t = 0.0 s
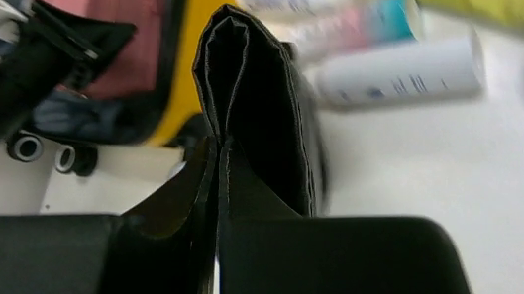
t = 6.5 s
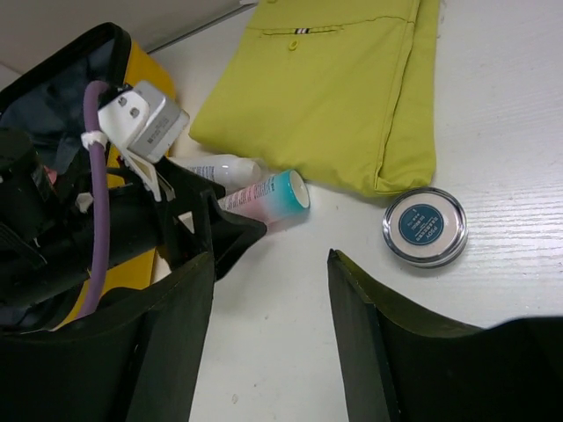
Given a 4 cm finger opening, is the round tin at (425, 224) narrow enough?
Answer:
No
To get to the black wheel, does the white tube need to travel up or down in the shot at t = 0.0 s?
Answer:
Down
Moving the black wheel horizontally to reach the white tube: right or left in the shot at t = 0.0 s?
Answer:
Right
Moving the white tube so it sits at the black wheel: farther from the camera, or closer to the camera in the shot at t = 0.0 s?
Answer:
Farther
